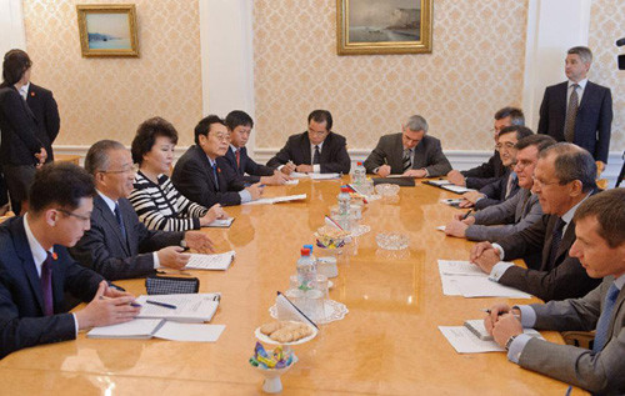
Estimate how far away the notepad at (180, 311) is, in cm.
229.5
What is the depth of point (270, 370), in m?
1.72
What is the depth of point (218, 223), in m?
3.79
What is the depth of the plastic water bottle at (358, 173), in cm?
505.9
